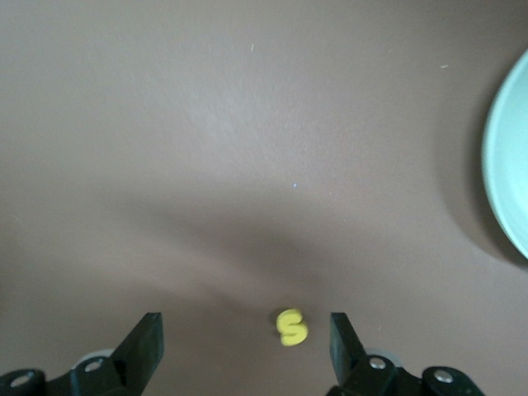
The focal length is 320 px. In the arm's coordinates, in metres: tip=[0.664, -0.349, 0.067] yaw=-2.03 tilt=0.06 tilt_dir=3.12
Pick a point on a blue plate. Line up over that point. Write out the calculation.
Blue plate: pixel (505, 148)
Going straight down, the gripper lands at: (250, 269)
Offset right in the image: about 0.183 m
Offset up in the image: about 0.088 m
Image right, in the arm's axes = (cos(yaw), sin(yaw)) = (cos(-2.03), sin(-2.03)) = (-0.443, -0.896)
Image up, in the arm's axes = (-sin(yaw), cos(yaw)) = (0.896, -0.443)
Move = offset right * image right + offset up * image up = 0.183 * (-0.443, -0.896) + 0.088 * (0.896, -0.443) = (-0.002, -0.203) m
Target = tip + move = (0.664, -0.349) + (-0.002, -0.203) = (0.662, -0.552) m
Length of the move = sqrt((-0.002)^2 + (-0.203)^2) = 0.203 m
Lined up to begin with (within 0.02 m)? 0.203 >= 0.02, so no
